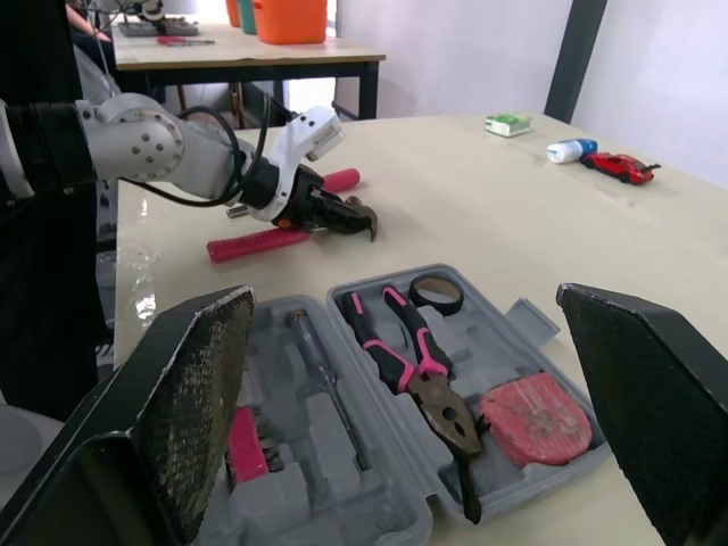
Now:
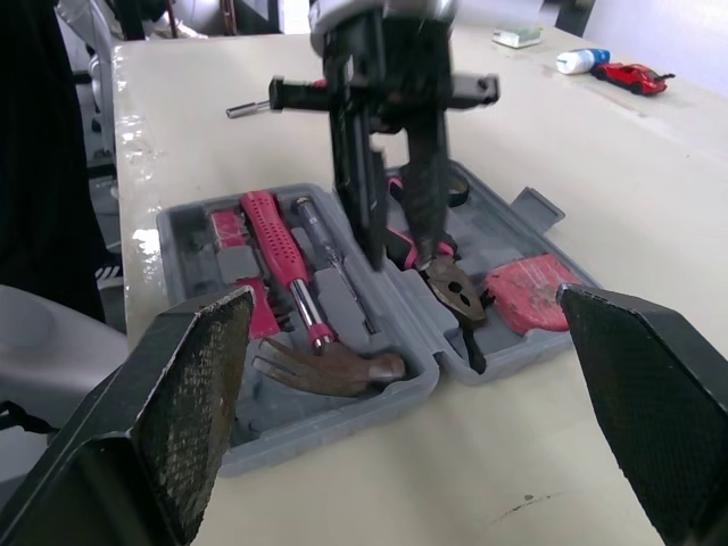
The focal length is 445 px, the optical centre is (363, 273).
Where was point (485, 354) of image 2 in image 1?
[481, 496]
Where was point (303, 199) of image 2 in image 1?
[297, 313]
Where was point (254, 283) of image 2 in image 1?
[243, 414]
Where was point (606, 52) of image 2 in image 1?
[594, 143]
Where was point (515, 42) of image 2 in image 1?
[507, 131]
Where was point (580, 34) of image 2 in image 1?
[568, 121]
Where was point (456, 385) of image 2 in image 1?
[453, 530]
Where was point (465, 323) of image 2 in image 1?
[461, 456]
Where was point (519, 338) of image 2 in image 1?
[517, 471]
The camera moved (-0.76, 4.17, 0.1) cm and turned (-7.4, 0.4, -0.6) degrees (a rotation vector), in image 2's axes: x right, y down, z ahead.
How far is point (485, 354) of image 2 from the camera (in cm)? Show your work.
Same point in image 1: (481, 496)
Lens distortion: small
With the camera's turn undone = (481, 496) rotated by (7.4, -0.4, 0.6) degrees = (470, 429)
Parallax in y = 429 - 354 = 75 px
Pixels from centre = 429 - 273 = 156 px
Depth = (focal length * move down - pixels from centre * move ahead) / parallax = (445 * 4.17 - 156 * 0.1) / 75 = (1855.65 - 15.6) / 75 = 1840.05 / 75 = 24.5 cm
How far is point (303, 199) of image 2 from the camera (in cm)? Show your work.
Same point in image 1: (297, 313)
Lens distortion: small
With the camera's turn undone = (297, 313) rotated by (7.4, -0.4, 0.6) degrees = (294, 255)
Parallax in y = 255 - 199 = 56 px
Pixels from centre = 255 - 273 = -18 px
Depth = (focal length * move down - pixels from centre * move ahead) / parallax = (445 * 4.17 - (-18) * 0.1) / 56 = (1855.65 - (-1.8)) / 56 = 1857.45 / 56 = 33.2 cm
